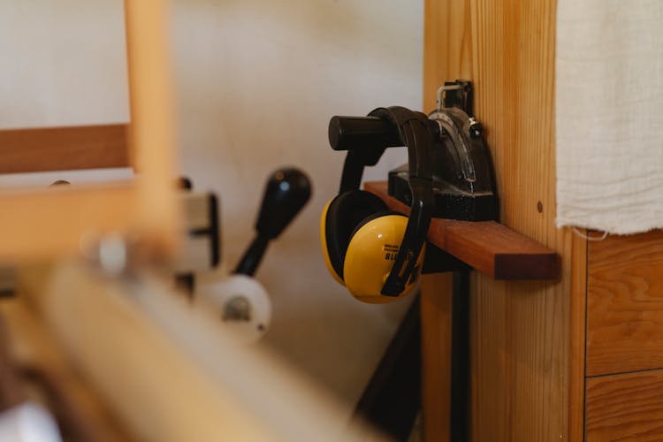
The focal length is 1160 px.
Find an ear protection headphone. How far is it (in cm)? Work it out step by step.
Pixel: (368, 219)
Edge pixels: (368, 301), (394, 106)
Apparent size = √((394 − 368)² + (301 − 106)²) = 197 px
Real size ≈ 19.3 cm
Depth = focal length × real size / apparent size = 1160 × 19.3 / 197 = 113.6 cm
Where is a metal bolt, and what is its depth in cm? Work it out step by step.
Pixel: (113, 254)
Edge pixels: (110, 235), (115, 275)
Apparent size = √((115 − 110)² + (275 − 235)²) = 40 px
Real size ≈ 2.5 cm
Depth = focal length × real size / apparent size = 1160 × 2.5 / 40 = 72.5 cm
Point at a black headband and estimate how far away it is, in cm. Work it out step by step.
Pixel: (418, 180)
Edge pixels: (393, 106), (404, 288)
Apparent size = √((404 − 393)² + (288 − 106)²) = 182 px
Real size ≈ 17.9 cm
Depth = focal length × real size / apparent size = 1160 × 17.9 / 182 = 114.1 cm
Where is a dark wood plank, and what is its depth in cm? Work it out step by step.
Pixel: (484, 245)
Edge pixels: (364, 186), (559, 275)
Apparent size = √((559 − 364)² + (275 − 186)²) = 214 px
Real size ≈ 20.1 cm
Depth = focal length × real size / apparent size = 1160 × 20.1 / 214 = 109.0 cm
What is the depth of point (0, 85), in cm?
141.1
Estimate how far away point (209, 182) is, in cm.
149.6
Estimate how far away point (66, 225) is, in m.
0.742
